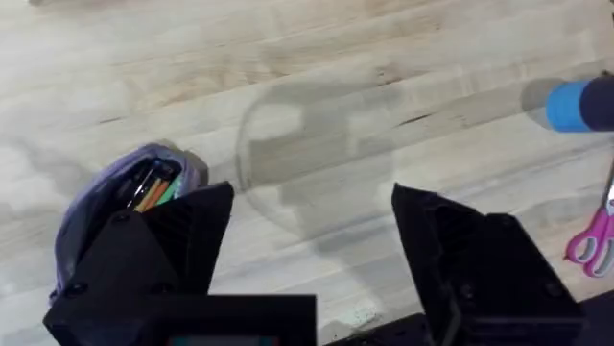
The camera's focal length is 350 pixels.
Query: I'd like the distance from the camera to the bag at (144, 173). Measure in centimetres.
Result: 41.7
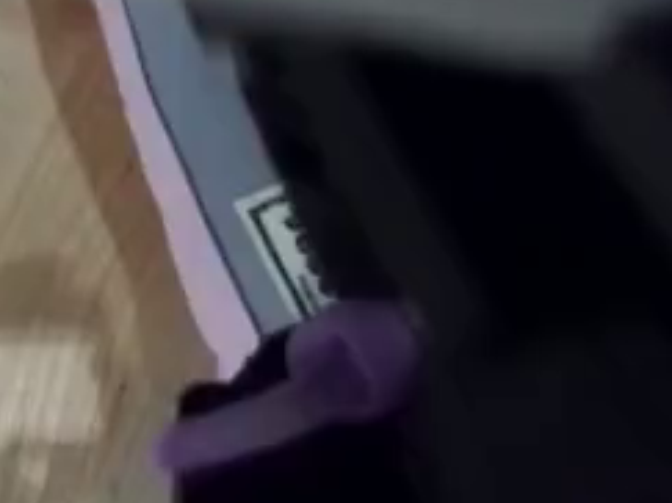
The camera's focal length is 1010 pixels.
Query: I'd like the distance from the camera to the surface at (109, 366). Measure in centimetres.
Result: 24.8
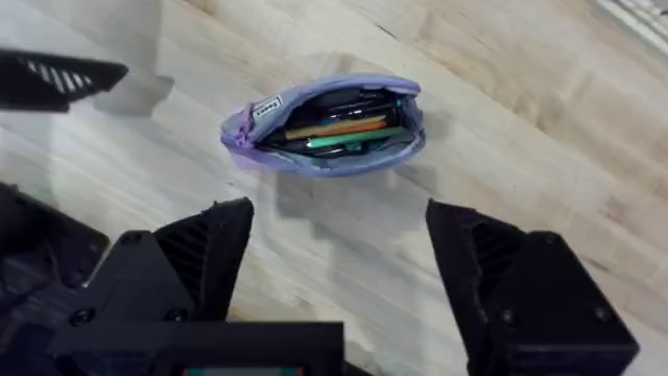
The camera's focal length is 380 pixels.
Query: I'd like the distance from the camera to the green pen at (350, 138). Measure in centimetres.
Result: 42.3
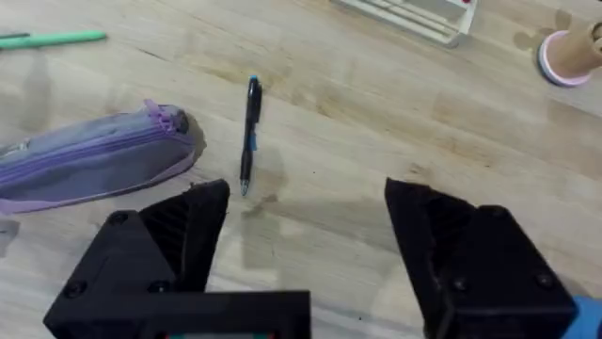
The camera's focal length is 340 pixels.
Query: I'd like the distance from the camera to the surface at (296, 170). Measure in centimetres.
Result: 42.6
